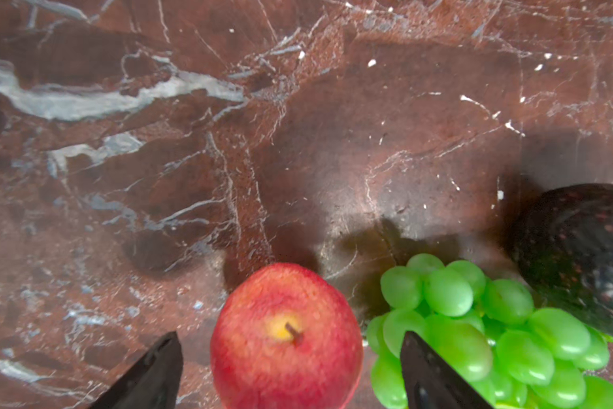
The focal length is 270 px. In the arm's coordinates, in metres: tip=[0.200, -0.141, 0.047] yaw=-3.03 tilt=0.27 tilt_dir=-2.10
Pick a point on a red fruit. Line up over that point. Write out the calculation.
Red fruit: pixel (286, 350)
Where the gripper would land: (288, 350)
Offset right in the image ≈ -0.002 m
Offset up in the image ≈ 0.004 m
Image right, in the arm's axes = (cos(yaw), sin(yaw)) = (cos(-3.03), sin(-3.03)) = (-0.994, -0.111)
Image up, in the arm's axes = (-sin(yaw), cos(yaw)) = (0.111, -0.994)
Move = offset right * image right + offset up * image up = -0.002 * (-0.994, -0.111) + 0.004 * (0.111, -0.994) = (0.002, -0.004) m
New position = tip + move = (0.200, -0.141) + (0.002, -0.004) = (0.202, -0.145) m
Length of the move = sqrt(0.002^2 + (-0.004)^2) = 0.004 m
Lined up before the move (within 0.02 m)? 0.004 < 0.02, so yes
